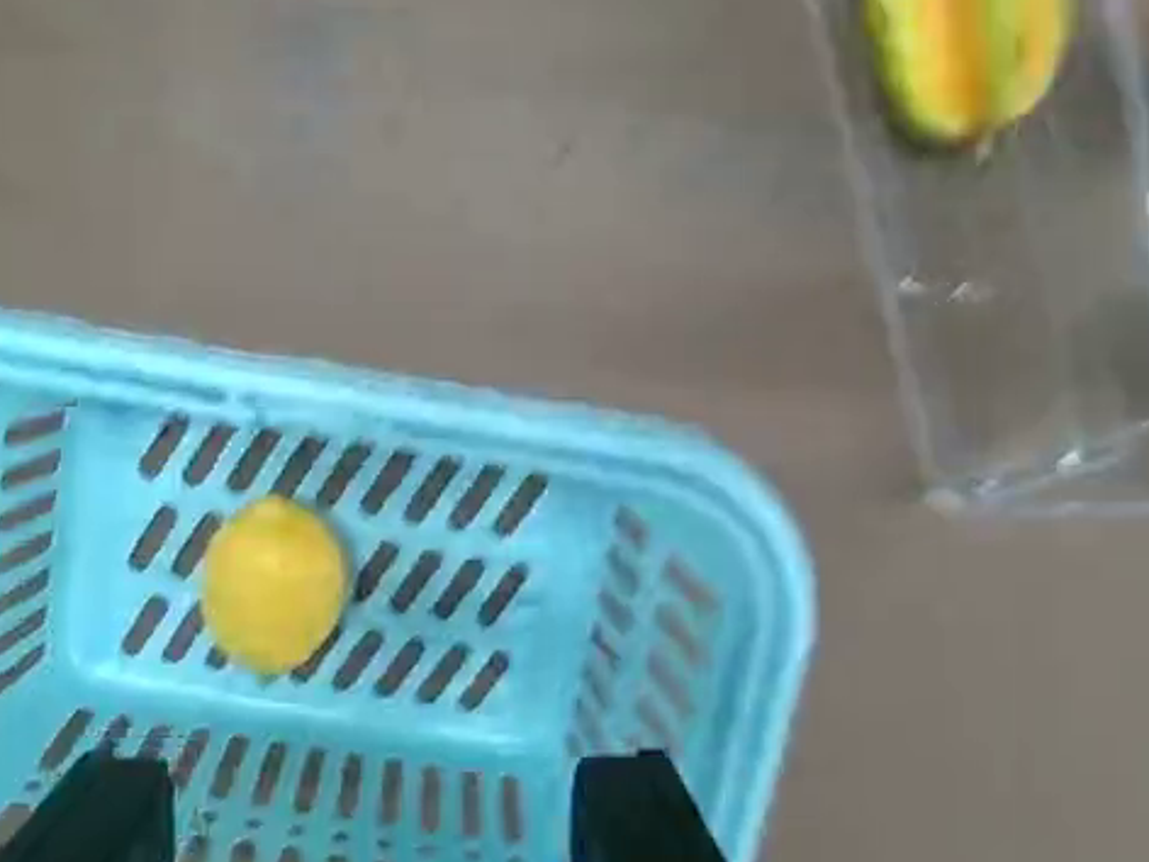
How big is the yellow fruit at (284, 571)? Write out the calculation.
True span: about 7.2 cm
Endpoints: (215, 641), (327, 529)
Span in pixels = sqrt((327 - 215)^2 + (641 - 529)^2) = 158 px
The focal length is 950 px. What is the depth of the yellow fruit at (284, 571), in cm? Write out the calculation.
Depth = focal length * true span / span in pixels = 950 * 7.2 / 158 = 43.3 cm
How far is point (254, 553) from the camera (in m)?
0.412
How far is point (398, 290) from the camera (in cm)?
44.0
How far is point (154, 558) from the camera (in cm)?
46.6
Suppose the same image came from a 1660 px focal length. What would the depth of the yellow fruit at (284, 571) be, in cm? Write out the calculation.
Depth = focal length * true span / span in pixels = 1660 * 7.2 / 158 = 75.6 cm
